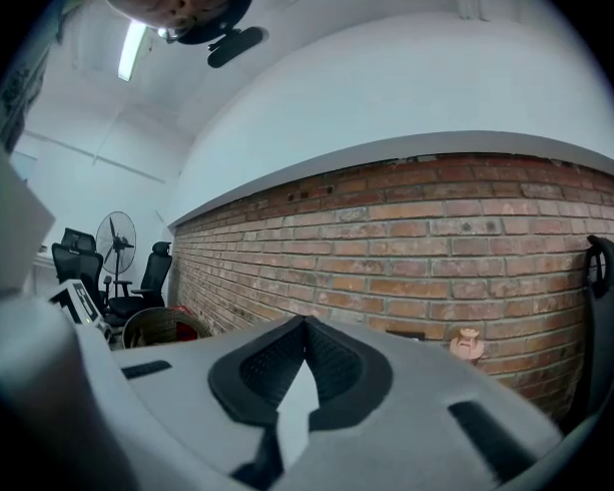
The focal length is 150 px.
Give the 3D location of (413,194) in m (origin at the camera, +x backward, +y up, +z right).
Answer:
(-0.401, 0.156, 0.330)

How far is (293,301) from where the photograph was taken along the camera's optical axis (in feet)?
1.848

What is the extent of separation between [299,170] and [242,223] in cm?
48.5

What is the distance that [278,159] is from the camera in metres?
0.550

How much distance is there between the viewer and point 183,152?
2006 mm

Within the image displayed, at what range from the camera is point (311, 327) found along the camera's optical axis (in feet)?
0.315

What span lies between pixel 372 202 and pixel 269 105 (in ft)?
2.919

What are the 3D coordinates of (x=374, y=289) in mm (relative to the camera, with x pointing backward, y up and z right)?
(-424, -131, 201)

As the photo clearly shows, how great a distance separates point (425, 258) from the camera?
361mm

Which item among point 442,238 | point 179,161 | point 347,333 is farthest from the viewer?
point 179,161

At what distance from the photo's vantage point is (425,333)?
32.1 centimetres

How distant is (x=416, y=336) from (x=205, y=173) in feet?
5.270

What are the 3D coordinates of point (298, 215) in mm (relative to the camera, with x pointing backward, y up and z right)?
(-622, 124, -33)

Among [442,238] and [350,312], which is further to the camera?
[350,312]

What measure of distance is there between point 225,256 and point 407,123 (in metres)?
1.057

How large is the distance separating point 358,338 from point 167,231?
2.790m

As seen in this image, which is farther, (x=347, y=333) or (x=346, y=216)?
(x=346, y=216)

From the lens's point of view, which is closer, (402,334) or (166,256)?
(402,334)

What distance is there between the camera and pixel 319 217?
1.871 feet

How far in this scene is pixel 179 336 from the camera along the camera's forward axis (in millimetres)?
838

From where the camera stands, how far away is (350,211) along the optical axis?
19.96 inches

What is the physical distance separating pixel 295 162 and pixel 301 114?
279 millimetres

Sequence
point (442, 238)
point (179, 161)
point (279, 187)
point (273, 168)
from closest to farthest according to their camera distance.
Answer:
point (442, 238) → point (273, 168) → point (279, 187) → point (179, 161)
